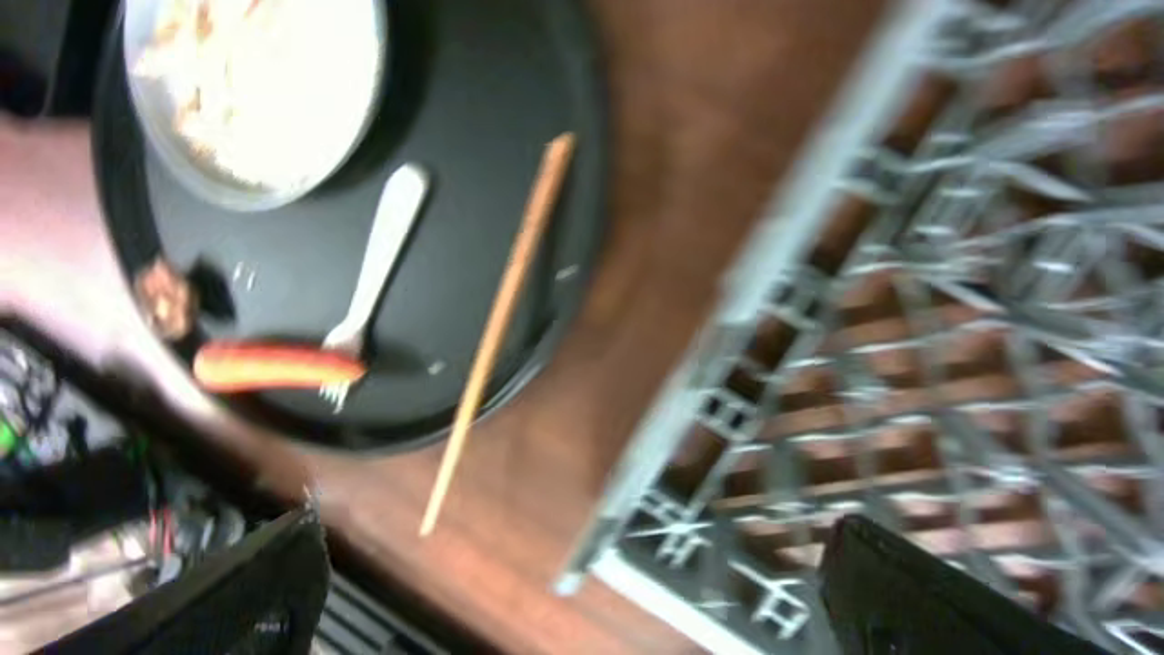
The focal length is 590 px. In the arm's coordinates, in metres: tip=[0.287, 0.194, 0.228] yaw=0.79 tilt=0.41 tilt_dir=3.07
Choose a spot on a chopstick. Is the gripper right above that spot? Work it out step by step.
Chopstick: at (501, 301)
Going straight down, the gripper lands at: (698, 342)
Offset right in the picture ≈ -0.106 m
Offset up in the picture ≈ 0.020 m
Picture right, in the arm's axes = (cos(yaw), sin(yaw)) = (cos(0.79), sin(0.79)) = (0.704, 0.710)
Picture up, in the arm's axes = (-sin(yaw), cos(yaw)) = (-0.710, 0.704)
Move = offset right × picture right + offset up × picture up = -0.106 × (0.704, 0.710) + 0.020 × (-0.710, 0.704) = (-0.089, -0.061) m
New position = tip + move = (0.287, 0.194) + (-0.089, -0.061) = (0.198, 0.133) m
Length of the move = √((-0.089)² + (-0.061)²) = 0.108 m
Lined up (within 0.02 m)? 0.108 ≥ 0.02, so no
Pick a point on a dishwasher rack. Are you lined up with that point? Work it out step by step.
Dishwasher rack: at (946, 328)
Going straight down, the gripper lands at: (698, 342)
Offset right in the picture ≈ 0.115 m
Offset up in the picture ≈ 0.014 m
Picture right, in the arm's axes = (cos(yaw), sin(yaw)) = (cos(0.79), sin(0.79)) = (0.704, 0.710)
Picture up, in the arm's axes = (-sin(yaw), cos(yaw)) = (-0.710, 0.704)
Move = offset right × picture right + offset up × picture up = 0.115 × (0.704, 0.710) + 0.014 × (-0.710, 0.704) = (0.071, 0.092) m
New position = tip + move = (0.287, 0.194) + (0.071, 0.092) = (0.358, 0.286) m
Length of the move = √(0.071² + 0.092²) = 0.116 m
Lined up (within 0.02 m)? 0.116 ≥ 0.02, so no
